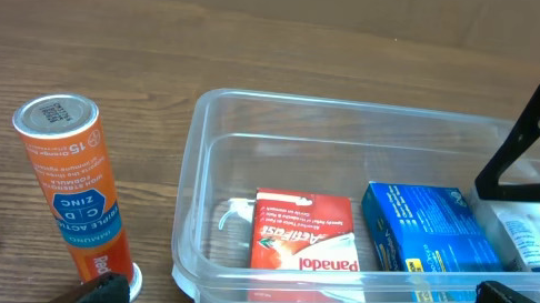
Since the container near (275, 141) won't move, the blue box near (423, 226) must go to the left in the image to meet it.
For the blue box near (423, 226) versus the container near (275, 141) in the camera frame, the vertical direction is down.
